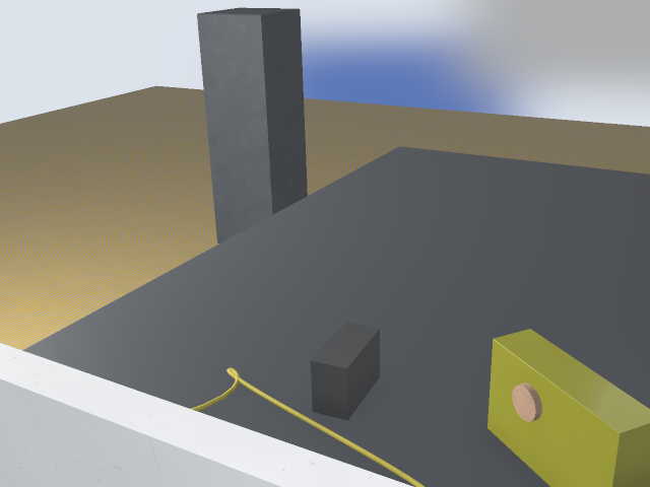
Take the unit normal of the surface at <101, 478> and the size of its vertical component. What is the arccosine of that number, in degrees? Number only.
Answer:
90
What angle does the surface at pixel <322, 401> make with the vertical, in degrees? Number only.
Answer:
0
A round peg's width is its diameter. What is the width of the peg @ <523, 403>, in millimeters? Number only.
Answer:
38
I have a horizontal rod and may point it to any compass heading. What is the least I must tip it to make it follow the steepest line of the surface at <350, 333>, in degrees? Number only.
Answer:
0
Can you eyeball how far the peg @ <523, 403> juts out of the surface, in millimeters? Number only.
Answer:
8
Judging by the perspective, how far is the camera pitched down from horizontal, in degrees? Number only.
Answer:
22
